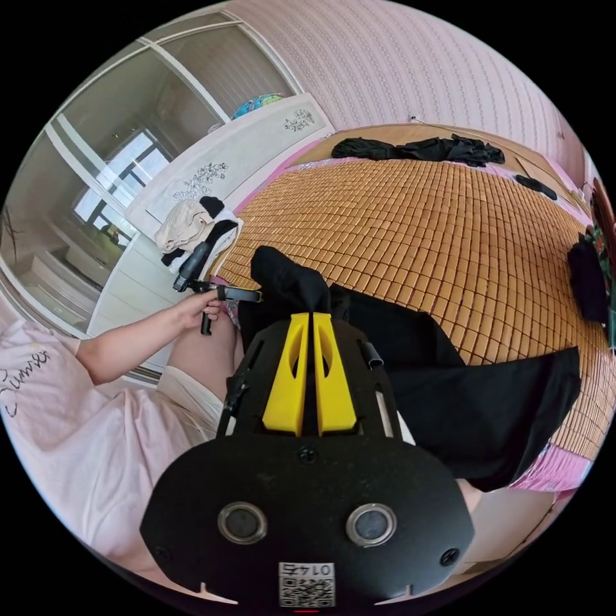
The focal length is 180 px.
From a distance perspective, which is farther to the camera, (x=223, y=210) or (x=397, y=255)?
(x=223, y=210)

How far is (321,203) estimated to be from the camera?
66.0 centimetres

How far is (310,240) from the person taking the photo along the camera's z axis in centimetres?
56.4

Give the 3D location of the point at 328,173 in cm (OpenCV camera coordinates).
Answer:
(12.8, -75.0, 79.2)

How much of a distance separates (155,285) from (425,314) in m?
1.579

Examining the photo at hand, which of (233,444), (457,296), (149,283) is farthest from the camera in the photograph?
(149,283)

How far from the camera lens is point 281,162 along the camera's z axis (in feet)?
3.872

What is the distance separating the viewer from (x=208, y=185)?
91.9cm

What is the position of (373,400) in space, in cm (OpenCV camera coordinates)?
(2.7, 3.4, 6.5)

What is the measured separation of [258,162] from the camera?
42.00 inches

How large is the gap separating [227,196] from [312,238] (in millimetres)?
924

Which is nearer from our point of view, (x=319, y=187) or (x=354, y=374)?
(x=354, y=374)

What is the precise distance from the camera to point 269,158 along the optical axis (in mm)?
1104

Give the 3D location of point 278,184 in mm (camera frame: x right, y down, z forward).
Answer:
(-177, -856, 1010)

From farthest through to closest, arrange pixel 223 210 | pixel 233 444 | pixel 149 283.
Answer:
pixel 149 283 > pixel 223 210 > pixel 233 444

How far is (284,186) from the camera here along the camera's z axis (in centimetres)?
94.2

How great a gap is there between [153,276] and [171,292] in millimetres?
198

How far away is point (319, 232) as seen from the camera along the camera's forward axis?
22.28 inches

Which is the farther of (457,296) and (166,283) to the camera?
(166,283)

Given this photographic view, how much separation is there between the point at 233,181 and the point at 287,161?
0.518m

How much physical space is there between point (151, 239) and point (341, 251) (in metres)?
1.272

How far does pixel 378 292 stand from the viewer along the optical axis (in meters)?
0.378

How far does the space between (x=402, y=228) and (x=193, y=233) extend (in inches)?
27.88
